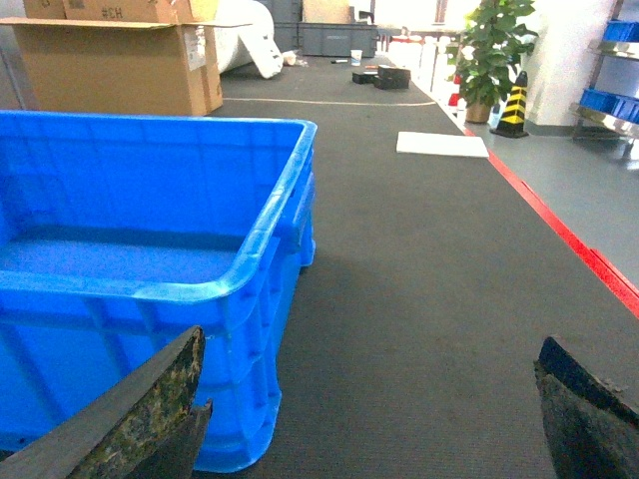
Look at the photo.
Query: How much more remote from the camera is pixel [434, 301] than pixel [177, 448]?
Result: 14.7 in.
Query: How far back from pixel [273, 385] is pixel [463, 258] along the optical axis?
Result: 9.4 in.
Query: Which would the camera see as farther away: pixel [254, 302] or pixel [397, 266]?
Result: Pixel [397, 266].
Query: how far is pixel [503, 299] from pixel [463, 258] in real life
Result: 3.7 in.
Query: From the camera's point of view, is pixel [503, 299] more than 8.8 in away? True or false?
Result: True.
